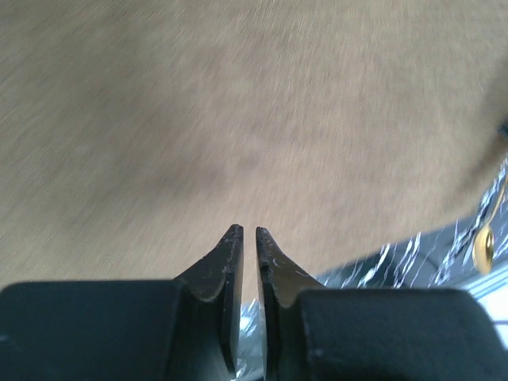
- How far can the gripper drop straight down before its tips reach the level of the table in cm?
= 3.7
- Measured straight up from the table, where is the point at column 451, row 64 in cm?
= 0.0
